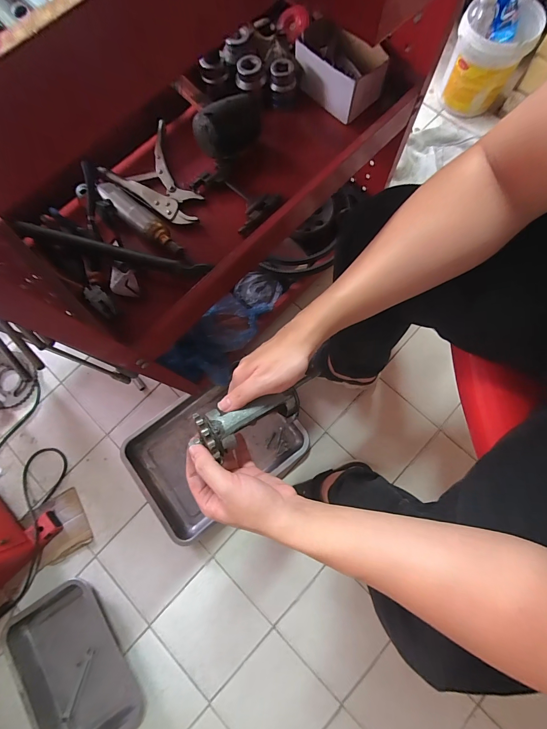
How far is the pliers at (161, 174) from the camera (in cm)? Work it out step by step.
Edges: (160, 120), (192, 224)
Actual span across the line of sight ≈ 18.6 cm
Span in pixels = √((192 − 160)² + (224 − 120)²) = 109 px
Focal length ≈ 310 px
Depth = focal length × actual span ÷ span in pixels = 310 × 18.6 ÷ 109 = 52.9 cm
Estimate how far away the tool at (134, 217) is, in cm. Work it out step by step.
Edges: (97, 184), (180, 250)
Actual span across the line of sight ≈ 17.3 cm
Span in pixels = √((180 − 97)² + (250 − 184)²) = 106 px
Depth = focal length × actual span ÷ span in pixels = 310 × 17.3 ÷ 106 = 50.6 cm
